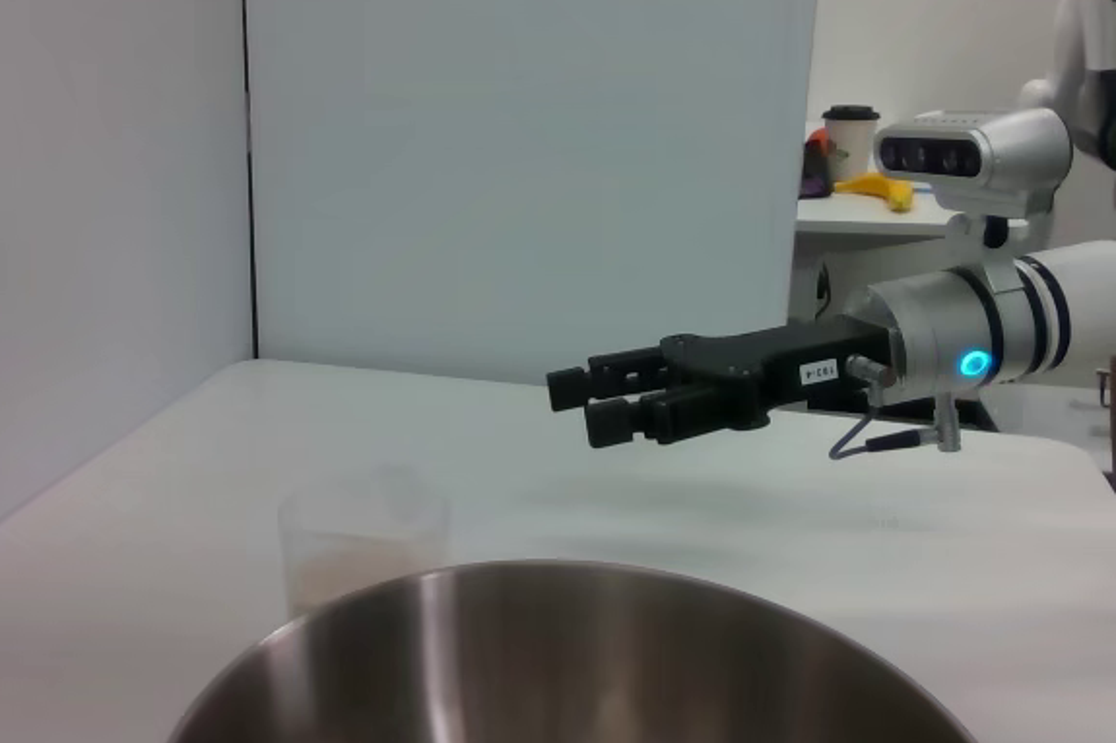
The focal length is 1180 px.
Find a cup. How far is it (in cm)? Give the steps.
Location: (360, 544)
Opposite edges: (282, 558), (445, 500)
Apparent size = sqrt((445 - 282)**2 + (558 - 500)**2) = 173 px
Physical size ~ 7.6 cm
Distance from the camera = focal length * physical size / apparent size = 1180 * 7.6 / 173 = 51.8 cm
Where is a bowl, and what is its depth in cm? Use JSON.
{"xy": [592, 650], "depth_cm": 42.6}
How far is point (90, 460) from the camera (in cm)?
72.7
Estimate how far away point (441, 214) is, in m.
0.878
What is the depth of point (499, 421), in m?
0.801
